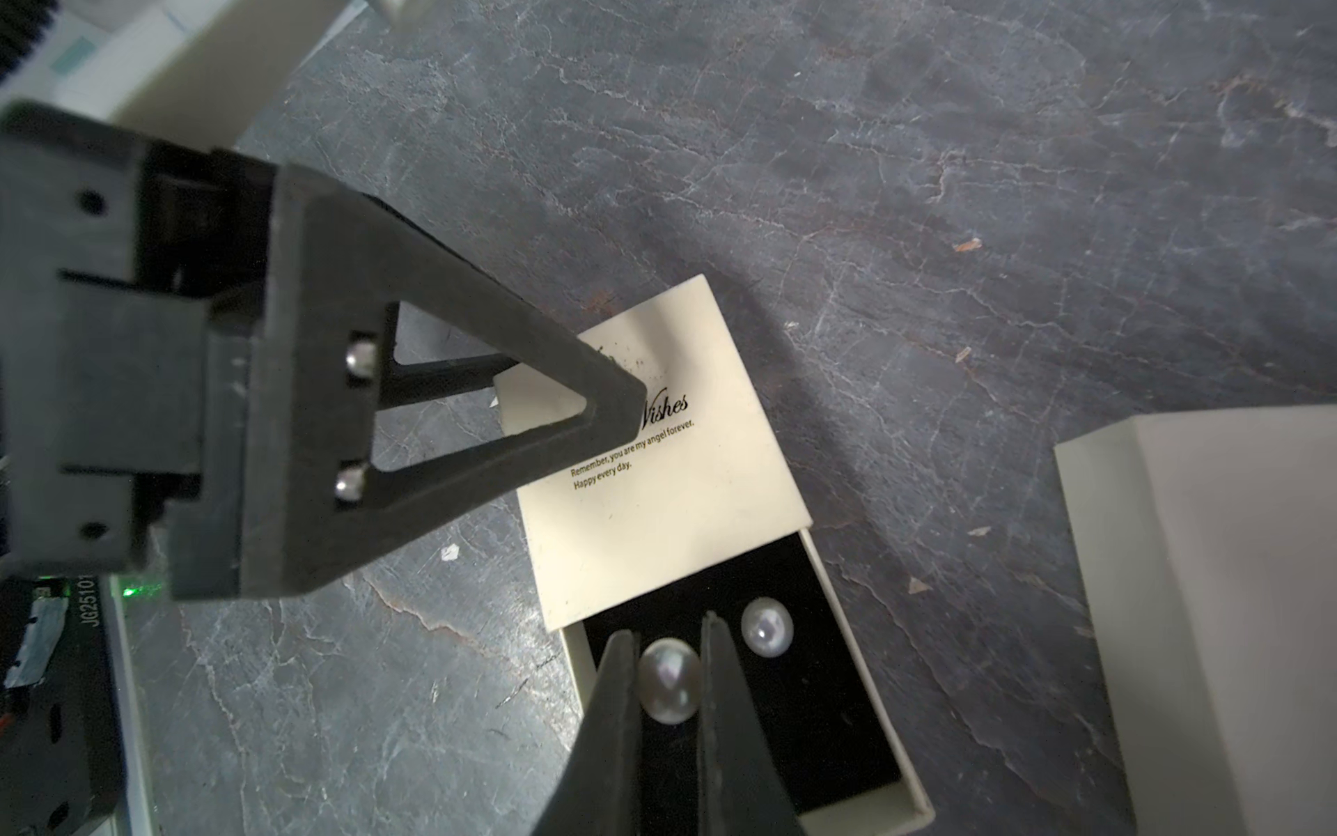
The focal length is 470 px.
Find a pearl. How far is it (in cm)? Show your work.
Pixel: (768, 622)
Opposite edges: (748, 646), (786, 609)
Size in the image = sqrt((786 - 748)**2 + (646 - 609)**2) = 53 px
Physical size ~ 1.4 cm
Depth = focal length * physical size / size in the image = 470 * 1.4 / 53 = 12.4 cm
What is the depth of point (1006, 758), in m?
0.126
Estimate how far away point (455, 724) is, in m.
0.166
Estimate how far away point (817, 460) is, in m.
0.160
